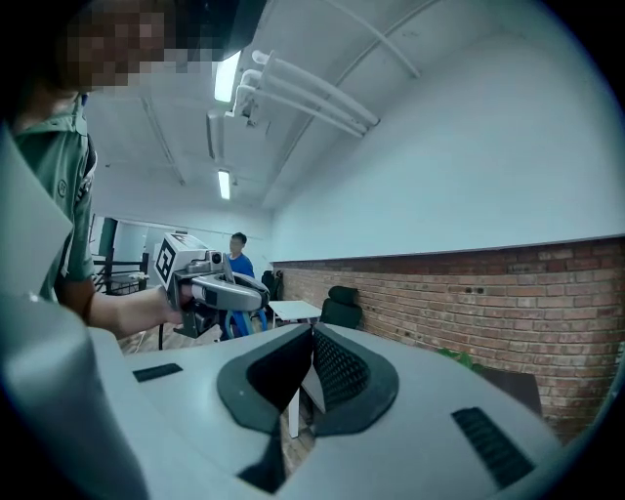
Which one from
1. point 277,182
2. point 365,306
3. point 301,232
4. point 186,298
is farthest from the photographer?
point 277,182

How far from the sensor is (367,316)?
120.4cm

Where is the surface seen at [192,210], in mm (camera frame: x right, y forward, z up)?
(-3388, 3358, 1087)

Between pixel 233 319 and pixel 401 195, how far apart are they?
1.148m

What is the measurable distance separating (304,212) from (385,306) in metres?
1.869

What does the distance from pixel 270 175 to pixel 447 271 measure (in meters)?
3.290

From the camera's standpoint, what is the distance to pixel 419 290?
2.810 ft

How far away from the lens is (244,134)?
53.42 inches

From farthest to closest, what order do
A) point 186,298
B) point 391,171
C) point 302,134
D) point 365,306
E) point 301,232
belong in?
1. point 301,232
2. point 302,134
3. point 365,306
4. point 391,171
5. point 186,298

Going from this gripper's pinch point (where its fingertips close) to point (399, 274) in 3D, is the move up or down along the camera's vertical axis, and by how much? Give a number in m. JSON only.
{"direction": "down", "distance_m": 0.139}

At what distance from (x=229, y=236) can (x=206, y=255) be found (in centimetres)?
427.1

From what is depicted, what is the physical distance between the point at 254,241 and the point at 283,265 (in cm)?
137.4

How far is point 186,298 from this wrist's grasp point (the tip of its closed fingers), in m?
0.189

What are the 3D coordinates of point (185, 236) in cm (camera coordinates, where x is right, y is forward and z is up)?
(-22.6, 20.9, 2.2)

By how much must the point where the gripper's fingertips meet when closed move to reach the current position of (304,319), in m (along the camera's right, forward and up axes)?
(-0.112, 1.531, -0.781)

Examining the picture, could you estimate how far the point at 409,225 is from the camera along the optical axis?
33.87 inches

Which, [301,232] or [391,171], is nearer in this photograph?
[391,171]

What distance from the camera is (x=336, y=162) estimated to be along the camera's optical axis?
1.719 m

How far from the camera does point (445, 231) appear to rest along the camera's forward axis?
2.142 ft

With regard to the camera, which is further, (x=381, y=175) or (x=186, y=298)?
(x=381, y=175)

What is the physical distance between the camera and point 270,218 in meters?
4.443

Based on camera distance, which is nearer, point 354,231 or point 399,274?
point 399,274

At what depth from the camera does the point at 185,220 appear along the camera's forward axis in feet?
10.663

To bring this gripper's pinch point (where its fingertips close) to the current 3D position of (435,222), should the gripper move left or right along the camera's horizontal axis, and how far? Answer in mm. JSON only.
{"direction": "right", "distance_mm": 714}

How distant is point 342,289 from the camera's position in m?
1.411

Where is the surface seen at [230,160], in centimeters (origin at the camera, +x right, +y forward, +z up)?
(-122.0, 179.8, 130.1)

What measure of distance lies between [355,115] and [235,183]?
244.7cm
